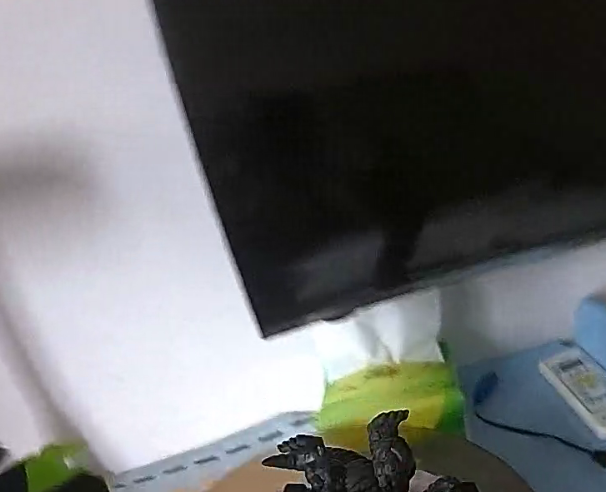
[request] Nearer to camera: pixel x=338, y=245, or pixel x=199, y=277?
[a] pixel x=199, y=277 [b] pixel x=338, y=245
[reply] [b] pixel x=338, y=245
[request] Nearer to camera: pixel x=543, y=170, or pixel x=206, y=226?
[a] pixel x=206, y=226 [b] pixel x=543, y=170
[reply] [b] pixel x=543, y=170
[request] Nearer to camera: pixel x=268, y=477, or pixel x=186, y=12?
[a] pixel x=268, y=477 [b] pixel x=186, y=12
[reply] [b] pixel x=186, y=12
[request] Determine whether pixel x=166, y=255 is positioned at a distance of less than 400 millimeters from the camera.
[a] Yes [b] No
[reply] [b] No
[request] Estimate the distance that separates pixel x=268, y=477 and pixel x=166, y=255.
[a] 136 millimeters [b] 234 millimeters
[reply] [b] 234 millimeters
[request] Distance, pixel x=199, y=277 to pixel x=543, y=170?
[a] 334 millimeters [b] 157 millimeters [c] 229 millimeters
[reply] [a] 334 millimeters
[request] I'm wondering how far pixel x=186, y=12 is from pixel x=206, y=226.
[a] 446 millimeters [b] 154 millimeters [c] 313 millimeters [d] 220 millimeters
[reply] [d] 220 millimeters
